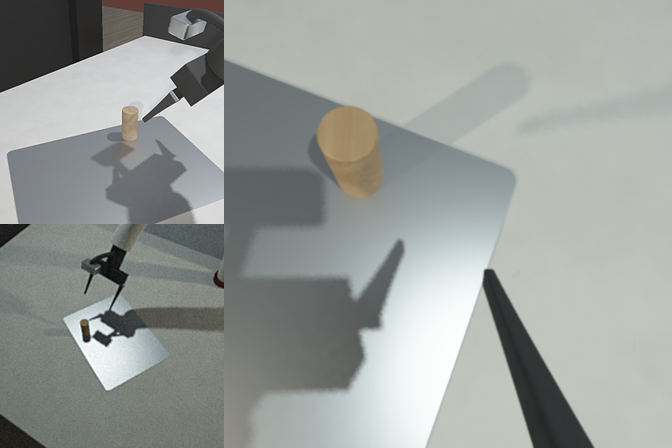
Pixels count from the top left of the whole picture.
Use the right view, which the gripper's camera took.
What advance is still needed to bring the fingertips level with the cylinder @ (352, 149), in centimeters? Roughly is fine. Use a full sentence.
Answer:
For the fingertips to be even with the cylinder @ (352, 149), the arm must advance 7 cm.
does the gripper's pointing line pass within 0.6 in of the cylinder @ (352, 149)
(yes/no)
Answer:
no
